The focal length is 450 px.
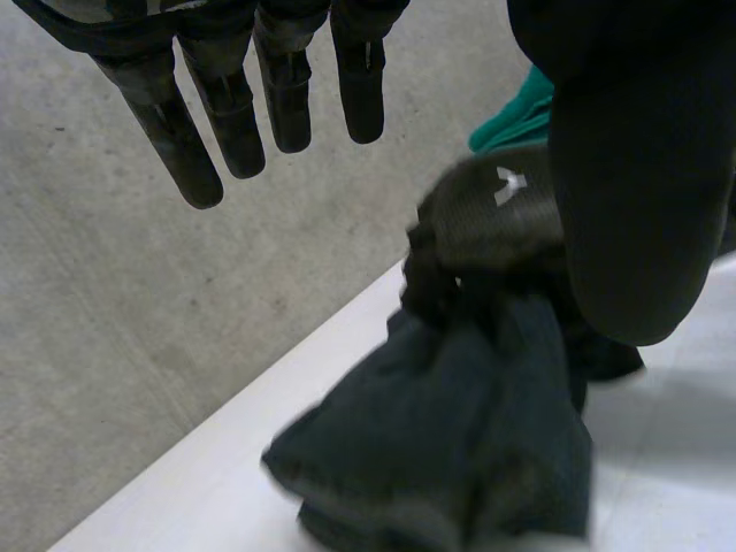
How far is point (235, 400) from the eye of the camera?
66.2 cm

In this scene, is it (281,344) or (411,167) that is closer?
(281,344)

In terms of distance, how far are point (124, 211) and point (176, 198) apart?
0.235 feet

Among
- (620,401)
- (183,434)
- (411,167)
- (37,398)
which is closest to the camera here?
(620,401)

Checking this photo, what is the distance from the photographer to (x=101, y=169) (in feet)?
1.92

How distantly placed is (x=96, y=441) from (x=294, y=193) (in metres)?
0.46

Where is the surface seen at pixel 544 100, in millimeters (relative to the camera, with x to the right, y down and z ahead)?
(210, -215, 537)

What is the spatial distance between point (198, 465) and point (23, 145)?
43.6cm

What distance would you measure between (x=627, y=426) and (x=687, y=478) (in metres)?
0.05

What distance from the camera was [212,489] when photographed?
0.47 meters

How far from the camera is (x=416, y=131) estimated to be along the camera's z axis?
3.163 feet

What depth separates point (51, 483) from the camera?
1.755ft

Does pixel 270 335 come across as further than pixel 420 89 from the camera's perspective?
No

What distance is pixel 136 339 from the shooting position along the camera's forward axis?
0.60 meters

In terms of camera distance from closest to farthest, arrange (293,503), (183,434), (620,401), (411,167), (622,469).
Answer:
(622,469), (620,401), (293,503), (183,434), (411,167)

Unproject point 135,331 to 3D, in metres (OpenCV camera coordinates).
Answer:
(-0.313, 0.070, 0.601)

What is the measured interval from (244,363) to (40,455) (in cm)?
26.9

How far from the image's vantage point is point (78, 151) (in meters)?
0.57

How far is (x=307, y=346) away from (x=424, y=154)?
506 millimetres

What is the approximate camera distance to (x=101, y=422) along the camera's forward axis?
571 mm

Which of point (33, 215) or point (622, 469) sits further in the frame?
point (33, 215)

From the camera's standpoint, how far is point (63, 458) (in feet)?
1.78

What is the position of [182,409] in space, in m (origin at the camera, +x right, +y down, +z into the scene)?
(-0.264, 0.184, 0.634)
